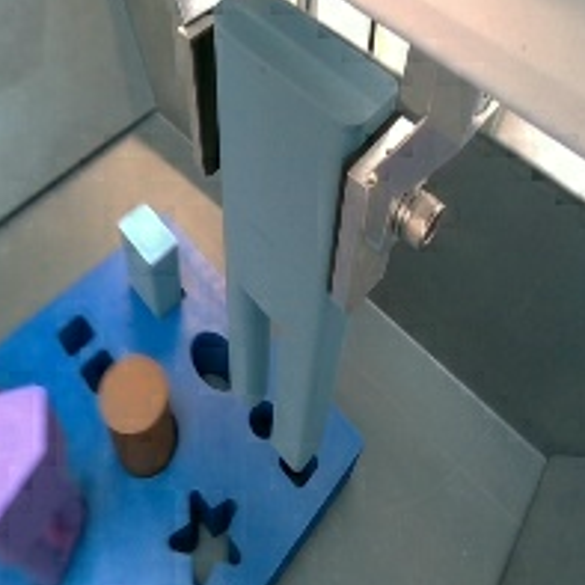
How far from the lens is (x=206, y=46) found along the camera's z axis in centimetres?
13.4

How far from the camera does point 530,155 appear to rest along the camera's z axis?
339 mm

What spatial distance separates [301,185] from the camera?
0.129 m

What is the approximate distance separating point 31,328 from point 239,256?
0.814 feet

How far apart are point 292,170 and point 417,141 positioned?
3.7cm

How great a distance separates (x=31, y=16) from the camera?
461 mm

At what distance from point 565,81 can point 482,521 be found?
1.163ft

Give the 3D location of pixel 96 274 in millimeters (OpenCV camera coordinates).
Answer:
(-160, -11, 368)

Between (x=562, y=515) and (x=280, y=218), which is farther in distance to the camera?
(x=562, y=515)

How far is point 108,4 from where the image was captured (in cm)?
50.8

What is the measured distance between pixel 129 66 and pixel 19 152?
144mm

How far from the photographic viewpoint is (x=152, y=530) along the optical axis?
0.285 meters

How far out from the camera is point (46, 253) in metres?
0.431

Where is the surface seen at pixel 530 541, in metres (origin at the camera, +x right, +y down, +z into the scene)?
(0.176, 0.139, 0.351)

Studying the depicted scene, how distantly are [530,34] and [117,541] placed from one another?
0.293 m

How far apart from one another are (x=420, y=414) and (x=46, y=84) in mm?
445

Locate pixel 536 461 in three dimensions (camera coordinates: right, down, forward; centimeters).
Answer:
(20.2, 10.6, 39.6)

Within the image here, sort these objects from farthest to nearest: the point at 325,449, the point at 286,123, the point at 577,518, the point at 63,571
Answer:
the point at 577,518 → the point at 325,449 → the point at 63,571 → the point at 286,123

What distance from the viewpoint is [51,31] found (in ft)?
1.553

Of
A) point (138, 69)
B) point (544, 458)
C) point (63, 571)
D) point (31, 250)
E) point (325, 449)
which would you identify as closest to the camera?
point (63, 571)

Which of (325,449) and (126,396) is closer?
(126,396)

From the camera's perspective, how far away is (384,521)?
0.357 metres

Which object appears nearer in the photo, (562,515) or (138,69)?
(562,515)
